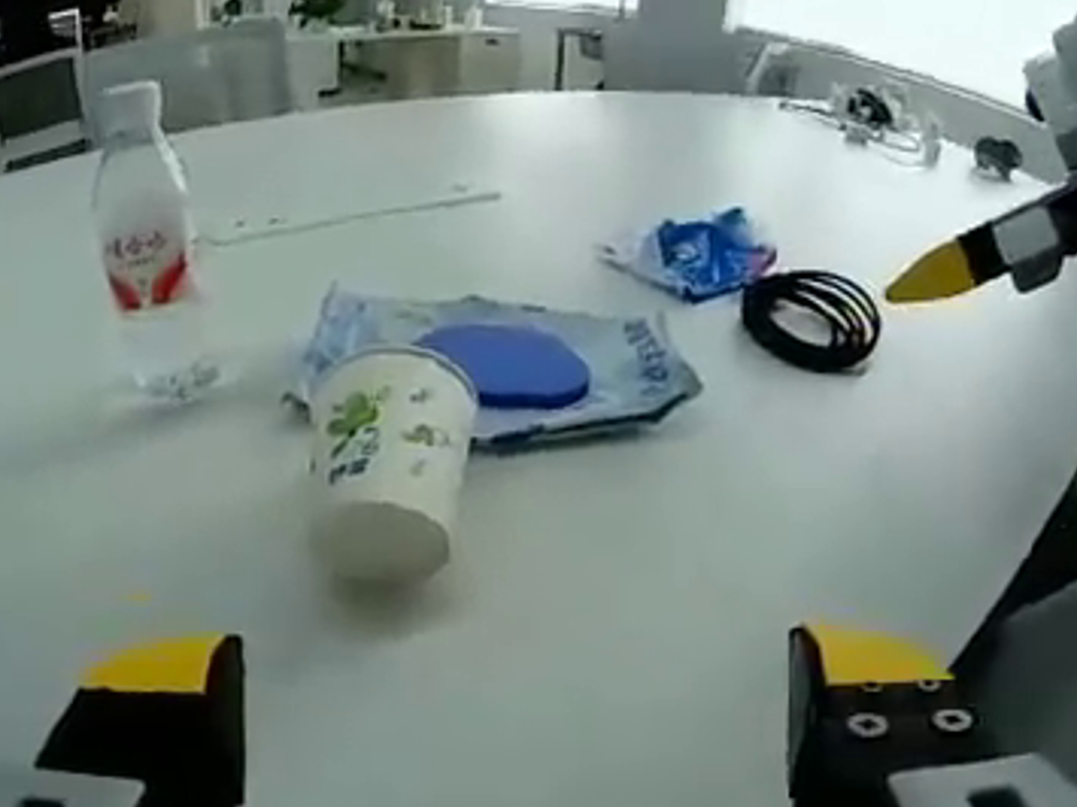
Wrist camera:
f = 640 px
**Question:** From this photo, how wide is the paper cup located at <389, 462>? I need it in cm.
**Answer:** 5.7

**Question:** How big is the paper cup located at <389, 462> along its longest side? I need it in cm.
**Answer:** 9.8

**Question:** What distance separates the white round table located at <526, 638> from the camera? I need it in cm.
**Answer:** 22.2

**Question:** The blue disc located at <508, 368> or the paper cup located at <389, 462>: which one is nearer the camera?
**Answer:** paper cup

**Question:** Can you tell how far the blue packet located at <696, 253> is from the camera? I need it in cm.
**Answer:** 50.4

